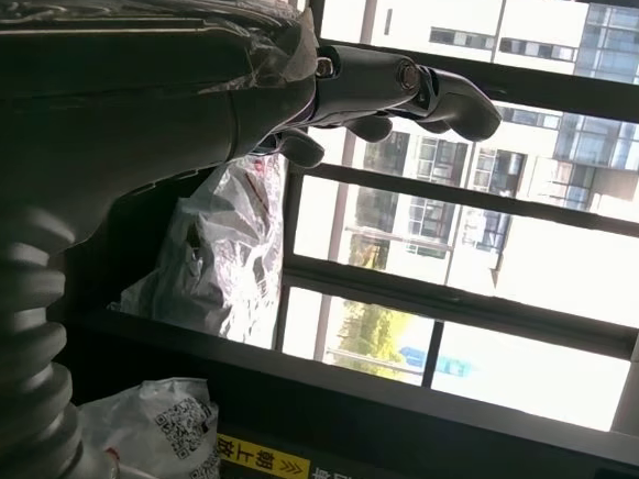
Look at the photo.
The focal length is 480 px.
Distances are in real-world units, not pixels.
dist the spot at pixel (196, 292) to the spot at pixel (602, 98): 79.3in
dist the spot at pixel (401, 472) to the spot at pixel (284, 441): 3.2in
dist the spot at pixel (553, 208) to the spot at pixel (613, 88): 21.3in
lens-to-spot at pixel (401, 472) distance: 11.8in
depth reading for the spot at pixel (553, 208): 78.3in
